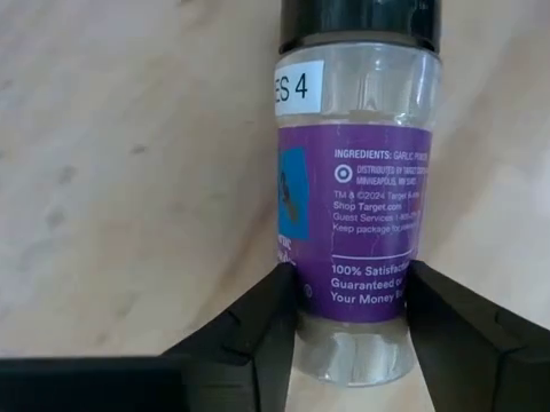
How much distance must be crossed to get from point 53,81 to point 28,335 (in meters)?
0.082

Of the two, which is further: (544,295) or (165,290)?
(544,295)

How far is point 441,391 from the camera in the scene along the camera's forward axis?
0.077 m

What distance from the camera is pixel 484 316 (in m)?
0.066

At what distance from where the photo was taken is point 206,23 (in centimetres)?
12.1

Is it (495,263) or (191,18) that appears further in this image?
(495,263)

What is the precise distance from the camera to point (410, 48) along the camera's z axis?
0.084 meters

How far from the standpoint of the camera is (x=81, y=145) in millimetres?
121

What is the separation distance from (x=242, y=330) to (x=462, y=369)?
0.042m

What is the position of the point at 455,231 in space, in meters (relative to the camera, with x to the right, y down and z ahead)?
(0.075, 0.011, 0.146)

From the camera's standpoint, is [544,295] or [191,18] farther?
[544,295]

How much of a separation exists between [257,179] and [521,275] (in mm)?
126

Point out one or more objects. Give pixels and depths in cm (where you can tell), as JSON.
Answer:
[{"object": "clear spice jar", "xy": [361, 195]}, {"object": "cap", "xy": [361, 21], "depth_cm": 8.2}]

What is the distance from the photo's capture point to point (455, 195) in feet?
0.471

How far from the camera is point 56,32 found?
0.380 feet

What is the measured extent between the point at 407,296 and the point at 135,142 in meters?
0.095

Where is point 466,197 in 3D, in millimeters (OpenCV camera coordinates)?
(79, -4, 145)

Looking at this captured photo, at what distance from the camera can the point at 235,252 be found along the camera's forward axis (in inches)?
5.27
